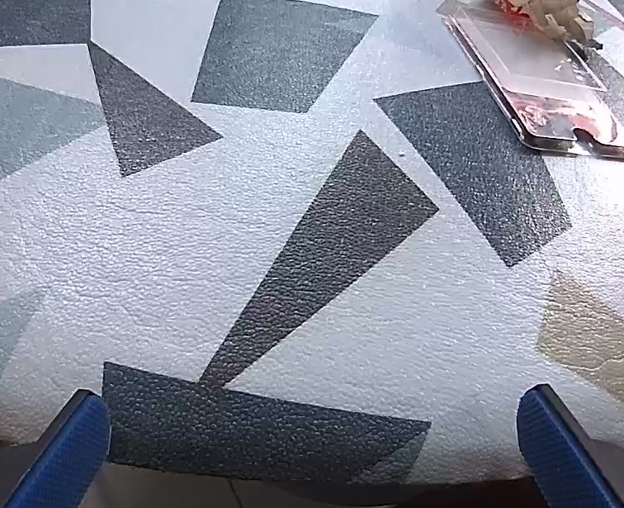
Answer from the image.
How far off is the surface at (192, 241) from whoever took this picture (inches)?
around 8.1 inches

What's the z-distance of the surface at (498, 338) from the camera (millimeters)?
around 200 millimeters

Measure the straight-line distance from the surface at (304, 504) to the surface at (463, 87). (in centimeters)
around 52.8 centimeters

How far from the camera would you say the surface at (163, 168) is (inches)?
around 9.0 inches

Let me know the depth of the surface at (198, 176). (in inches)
around 9.0 inches

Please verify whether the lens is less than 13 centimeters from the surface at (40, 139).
no

